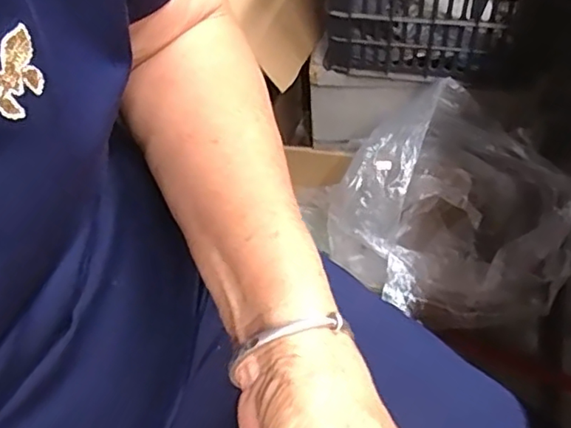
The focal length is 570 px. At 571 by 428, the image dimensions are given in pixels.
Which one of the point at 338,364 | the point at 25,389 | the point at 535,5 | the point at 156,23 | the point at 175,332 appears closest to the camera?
the point at 338,364

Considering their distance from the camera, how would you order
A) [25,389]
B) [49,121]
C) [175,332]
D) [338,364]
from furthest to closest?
[175,332]
[25,389]
[338,364]
[49,121]

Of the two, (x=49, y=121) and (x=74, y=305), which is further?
(x=74, y=305)

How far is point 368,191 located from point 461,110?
0.781 ft

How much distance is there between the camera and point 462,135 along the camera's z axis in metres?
0.842

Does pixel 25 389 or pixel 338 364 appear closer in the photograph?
pixel 338 364

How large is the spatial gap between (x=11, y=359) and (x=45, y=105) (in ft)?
0.363

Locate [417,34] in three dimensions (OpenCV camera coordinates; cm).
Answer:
(19.6, -26.6, 81.4)

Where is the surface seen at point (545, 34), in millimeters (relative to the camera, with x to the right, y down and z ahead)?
(377, -261, 795)

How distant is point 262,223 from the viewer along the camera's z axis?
0.828ft

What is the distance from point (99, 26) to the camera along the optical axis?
212mm

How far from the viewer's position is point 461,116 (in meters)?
0.817

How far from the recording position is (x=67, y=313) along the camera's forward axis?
26.2cm

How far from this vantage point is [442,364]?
410 millimetres

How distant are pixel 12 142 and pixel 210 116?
0.382 feet

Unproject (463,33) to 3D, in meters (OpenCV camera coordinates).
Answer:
(0.261, -0.265, 0.806)

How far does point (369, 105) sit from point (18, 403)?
0.788 meters

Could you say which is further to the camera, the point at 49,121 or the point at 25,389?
the point at 25,389

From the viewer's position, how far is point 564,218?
742 mm

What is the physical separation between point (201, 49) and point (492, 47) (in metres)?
0.652

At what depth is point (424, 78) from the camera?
88.9 cm

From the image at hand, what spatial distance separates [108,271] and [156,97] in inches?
3.64

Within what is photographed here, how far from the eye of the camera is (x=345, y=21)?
32.71 inches
